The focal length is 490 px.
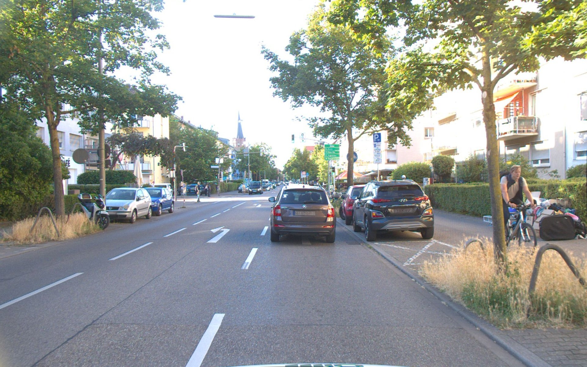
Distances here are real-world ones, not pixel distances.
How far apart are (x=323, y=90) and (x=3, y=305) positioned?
56.8 ft

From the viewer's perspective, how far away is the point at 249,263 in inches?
369

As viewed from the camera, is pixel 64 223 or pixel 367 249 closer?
pixel 367 249

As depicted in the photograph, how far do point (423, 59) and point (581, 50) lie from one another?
3132 mm

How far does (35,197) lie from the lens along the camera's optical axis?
70.4ft

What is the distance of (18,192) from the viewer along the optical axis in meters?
20.7

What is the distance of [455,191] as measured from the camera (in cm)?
2084

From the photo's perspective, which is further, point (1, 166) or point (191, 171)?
point (191, 171)

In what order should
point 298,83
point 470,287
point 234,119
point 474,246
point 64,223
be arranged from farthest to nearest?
point 234,119 → point 298,83 → point 64,223 → point 474,246 → point 470,287

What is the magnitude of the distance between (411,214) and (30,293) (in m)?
9.05

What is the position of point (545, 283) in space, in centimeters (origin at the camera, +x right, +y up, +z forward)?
(282, -112, 564)

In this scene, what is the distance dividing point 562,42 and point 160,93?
15116 millimetres

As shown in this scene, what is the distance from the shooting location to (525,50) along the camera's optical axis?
20.4 ft

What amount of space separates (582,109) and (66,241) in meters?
21.3

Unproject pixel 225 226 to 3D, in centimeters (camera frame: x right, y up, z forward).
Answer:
(-258, -154, 1749)

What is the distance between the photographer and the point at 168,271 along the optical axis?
8498 millimetres

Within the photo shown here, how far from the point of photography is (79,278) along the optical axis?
830 centimetres

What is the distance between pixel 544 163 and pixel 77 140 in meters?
37.1

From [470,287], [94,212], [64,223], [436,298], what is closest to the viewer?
[470,287]

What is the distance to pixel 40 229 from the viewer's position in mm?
15610

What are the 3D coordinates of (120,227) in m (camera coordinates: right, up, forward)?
(-7.10, -1.77, 19.75)

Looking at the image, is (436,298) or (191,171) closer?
(436,298)

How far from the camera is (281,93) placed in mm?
23699
